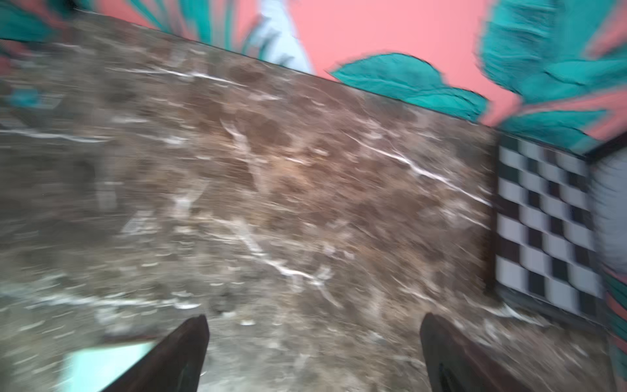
The nearer to the camera, of the surface at (388, 89) and the black-and-white checkerboard @ (546, 223), is the black-and-white checkerboard @ (546, 223).
The scene depth at the box @ (105, 363) is 263 mm.
The surface at (351, 283) is at a depth of 312 mm.
From the lens, the surface at (331, 20) is about 405 mm away.
The depth of the surface at (540, 339) is 296 mm.
The depth of the surface at (154, 201) is 343 mm.
